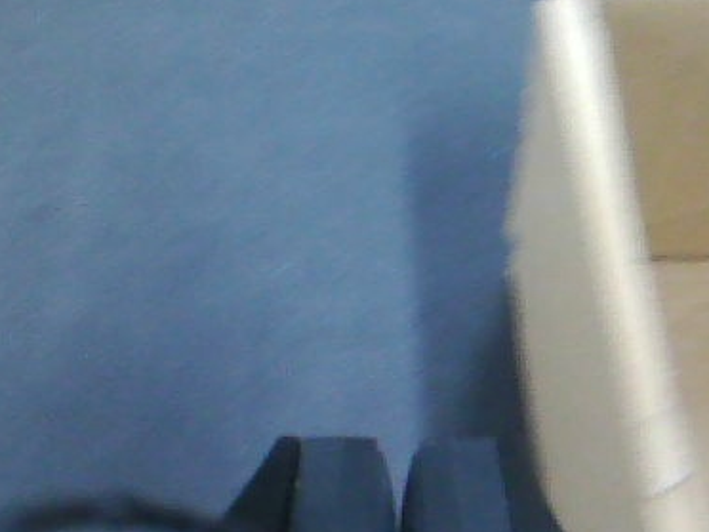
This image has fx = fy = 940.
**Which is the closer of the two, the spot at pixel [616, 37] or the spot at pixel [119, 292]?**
the spot at pixel [616, 37]

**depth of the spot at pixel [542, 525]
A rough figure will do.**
~10cm

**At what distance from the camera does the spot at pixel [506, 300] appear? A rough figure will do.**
~50cm

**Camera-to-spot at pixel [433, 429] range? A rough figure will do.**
~47cm

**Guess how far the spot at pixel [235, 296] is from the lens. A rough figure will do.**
~51cm

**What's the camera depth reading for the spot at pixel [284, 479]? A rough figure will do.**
~10cm

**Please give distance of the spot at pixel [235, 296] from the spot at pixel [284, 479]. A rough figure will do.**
~41cm

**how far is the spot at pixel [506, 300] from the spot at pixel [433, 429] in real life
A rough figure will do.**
~8cm

